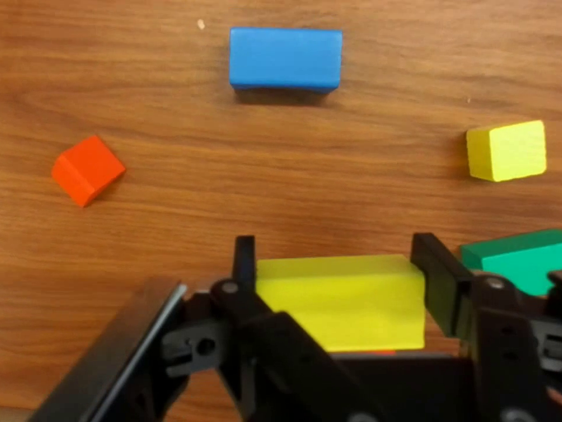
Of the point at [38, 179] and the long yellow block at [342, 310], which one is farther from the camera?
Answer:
the point at [38, 179]
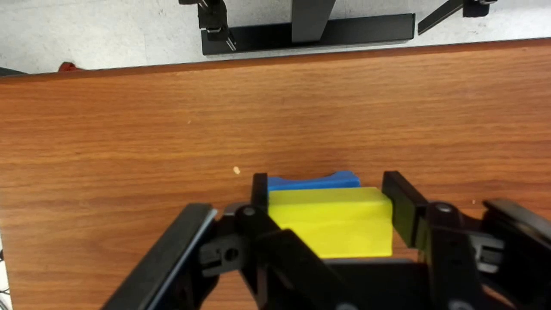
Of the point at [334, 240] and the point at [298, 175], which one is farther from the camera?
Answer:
the point at [298, 175]
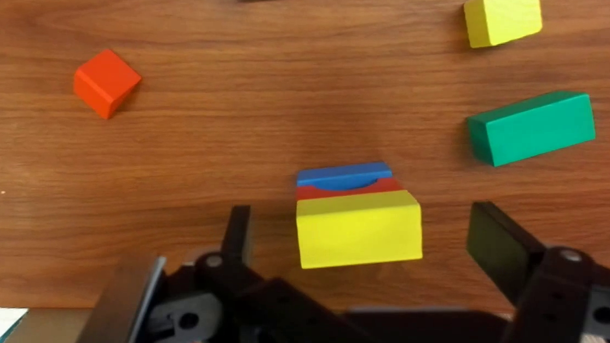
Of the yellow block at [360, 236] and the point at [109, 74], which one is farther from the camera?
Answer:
the point at [109, 74]
